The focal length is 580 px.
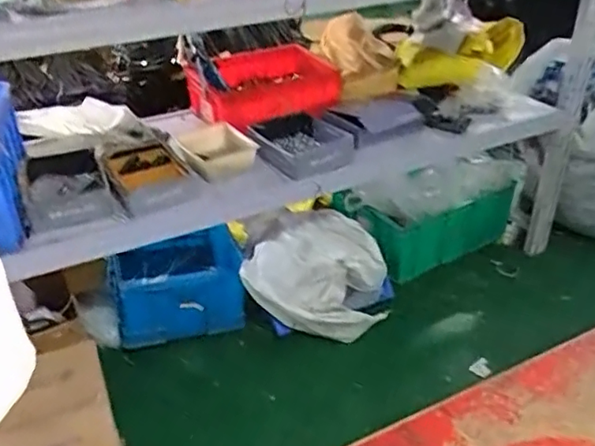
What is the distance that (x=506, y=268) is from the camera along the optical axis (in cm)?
221.5

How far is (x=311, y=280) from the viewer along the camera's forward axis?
174.2 centimetres

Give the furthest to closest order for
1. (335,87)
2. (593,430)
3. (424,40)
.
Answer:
1. (424,40)
2. (335,87)
3. (593,430)

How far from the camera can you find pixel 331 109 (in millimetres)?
1670

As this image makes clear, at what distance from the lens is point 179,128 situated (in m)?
1.97

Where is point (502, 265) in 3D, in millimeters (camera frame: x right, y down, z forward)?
(785, 165, 2218)

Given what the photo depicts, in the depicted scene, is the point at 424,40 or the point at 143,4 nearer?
the point at 143,4

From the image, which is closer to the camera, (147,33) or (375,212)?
(147,33)

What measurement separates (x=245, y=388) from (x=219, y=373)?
0.328 ft

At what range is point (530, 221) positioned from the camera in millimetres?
2274

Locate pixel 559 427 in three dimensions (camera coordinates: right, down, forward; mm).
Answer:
(261, 204, 577)

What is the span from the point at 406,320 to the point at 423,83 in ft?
2.73

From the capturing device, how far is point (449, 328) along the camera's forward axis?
5.988 ft

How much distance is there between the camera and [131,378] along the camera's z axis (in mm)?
1778

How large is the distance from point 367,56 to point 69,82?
1481mm

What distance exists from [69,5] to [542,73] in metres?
1.87

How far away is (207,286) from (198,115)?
1.899ft

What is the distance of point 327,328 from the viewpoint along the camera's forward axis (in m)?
1.72

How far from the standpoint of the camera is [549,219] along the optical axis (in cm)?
221.7

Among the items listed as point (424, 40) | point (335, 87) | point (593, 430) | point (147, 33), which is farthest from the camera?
point (424, 40)

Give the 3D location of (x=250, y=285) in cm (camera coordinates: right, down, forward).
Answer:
(-14.0, 18.8, 173.1)

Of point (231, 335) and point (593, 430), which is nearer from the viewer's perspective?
point (593, 430)

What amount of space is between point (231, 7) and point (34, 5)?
1.338 ft
